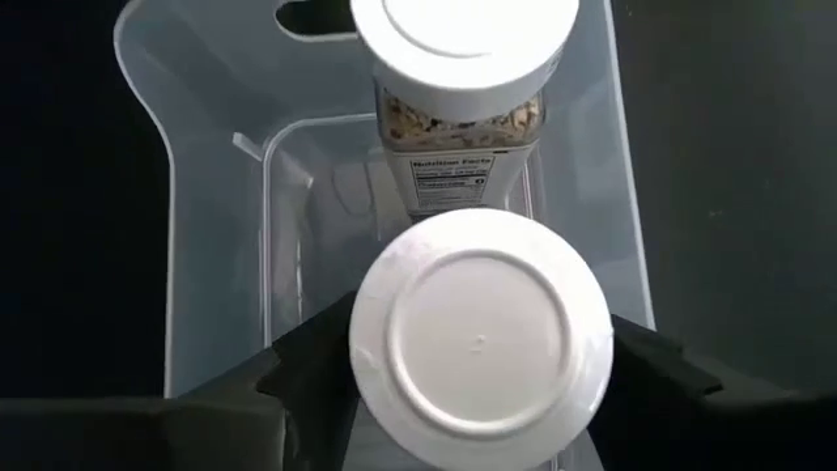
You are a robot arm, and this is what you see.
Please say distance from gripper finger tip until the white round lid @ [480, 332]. 4.1 centimetres.
